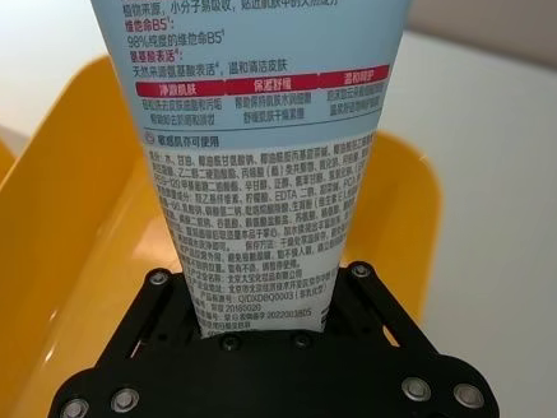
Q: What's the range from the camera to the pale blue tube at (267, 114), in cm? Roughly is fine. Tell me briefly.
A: Approximately 9 centimeters.
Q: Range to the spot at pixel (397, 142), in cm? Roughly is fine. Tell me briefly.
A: It's about 25 centimeters away.
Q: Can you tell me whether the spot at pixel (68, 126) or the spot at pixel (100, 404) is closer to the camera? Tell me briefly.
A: The spot at pixel (100, 404), I think.
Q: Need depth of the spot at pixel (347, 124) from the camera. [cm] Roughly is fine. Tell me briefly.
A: Estimated at 9 centimeters.
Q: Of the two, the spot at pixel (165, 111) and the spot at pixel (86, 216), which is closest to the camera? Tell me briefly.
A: The spot at pixel (165, 111) sits closer.
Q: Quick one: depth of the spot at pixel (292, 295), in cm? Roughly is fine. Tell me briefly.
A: It's 12 centimeters away.
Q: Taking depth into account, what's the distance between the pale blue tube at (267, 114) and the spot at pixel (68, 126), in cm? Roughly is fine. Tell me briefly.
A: That's roughly 21 centimeters.
